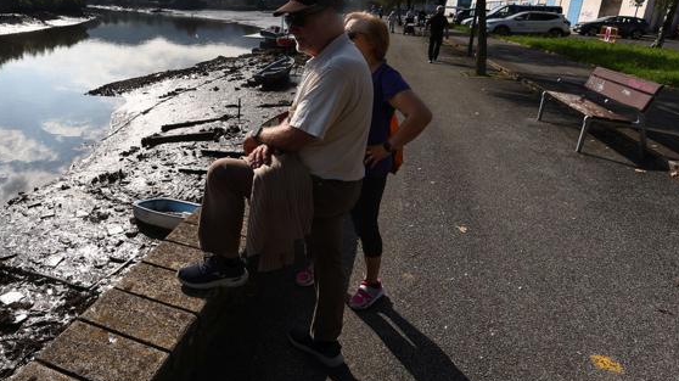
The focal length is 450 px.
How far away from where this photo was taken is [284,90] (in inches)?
552

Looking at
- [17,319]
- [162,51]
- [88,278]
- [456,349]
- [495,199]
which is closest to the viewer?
[456,349]

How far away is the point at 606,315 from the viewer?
11.1 feet

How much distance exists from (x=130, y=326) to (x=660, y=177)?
6910 mm

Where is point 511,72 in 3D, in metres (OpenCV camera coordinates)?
(5.46, -3.75, 14.45)

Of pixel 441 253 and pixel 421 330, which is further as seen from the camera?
pixel 441 253

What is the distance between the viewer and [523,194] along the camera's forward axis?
5.64 m

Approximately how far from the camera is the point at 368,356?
2.85 m

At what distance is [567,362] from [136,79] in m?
23.8

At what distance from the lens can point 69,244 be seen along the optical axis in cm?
531

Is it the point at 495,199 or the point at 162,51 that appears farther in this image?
the point at 162,51

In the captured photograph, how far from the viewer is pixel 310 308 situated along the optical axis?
3.24 metres

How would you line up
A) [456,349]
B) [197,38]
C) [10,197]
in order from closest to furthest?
1. [456,349]
2. [10,197]
3. [197,38]

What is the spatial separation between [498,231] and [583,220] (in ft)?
3.56

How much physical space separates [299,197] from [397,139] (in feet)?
2.87

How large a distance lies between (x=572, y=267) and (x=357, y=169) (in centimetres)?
270

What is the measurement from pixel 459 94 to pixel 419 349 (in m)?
9.83

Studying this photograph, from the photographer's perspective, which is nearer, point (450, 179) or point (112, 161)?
point (450, 179)

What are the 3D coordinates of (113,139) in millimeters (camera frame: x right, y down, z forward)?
(-5931, -1343, 11732)

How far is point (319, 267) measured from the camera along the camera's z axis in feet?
8.13

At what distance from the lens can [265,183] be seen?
2.14 meters

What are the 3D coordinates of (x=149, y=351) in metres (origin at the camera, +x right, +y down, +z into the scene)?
(-0.92, 0.77, 2.16)

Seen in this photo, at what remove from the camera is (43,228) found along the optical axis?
591 cm
